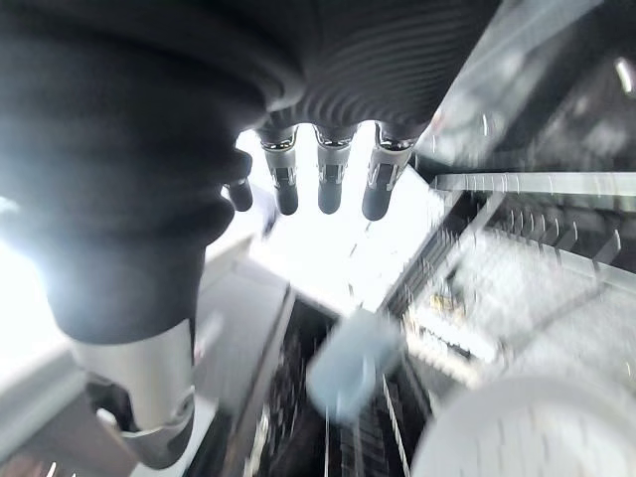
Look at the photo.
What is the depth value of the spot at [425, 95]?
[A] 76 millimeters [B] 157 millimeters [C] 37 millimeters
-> [A] 76 millimeters
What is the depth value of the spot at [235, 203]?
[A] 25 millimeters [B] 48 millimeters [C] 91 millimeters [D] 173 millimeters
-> [D] 173 millimeters
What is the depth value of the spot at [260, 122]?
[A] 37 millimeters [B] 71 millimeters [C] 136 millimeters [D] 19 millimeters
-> [B] 71 millimeters
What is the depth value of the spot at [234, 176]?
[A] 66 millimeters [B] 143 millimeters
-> [A] 66 millimeters
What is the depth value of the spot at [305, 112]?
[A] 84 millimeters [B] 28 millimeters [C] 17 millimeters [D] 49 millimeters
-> [A] 84 millimeters
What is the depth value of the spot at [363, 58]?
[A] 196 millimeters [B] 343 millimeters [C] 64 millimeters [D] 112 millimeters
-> [C] 64 millimeters
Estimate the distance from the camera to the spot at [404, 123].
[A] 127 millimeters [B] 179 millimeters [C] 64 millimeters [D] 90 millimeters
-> [D] 90 millimeters
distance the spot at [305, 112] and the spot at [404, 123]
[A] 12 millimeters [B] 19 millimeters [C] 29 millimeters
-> [C] 29 millimeters
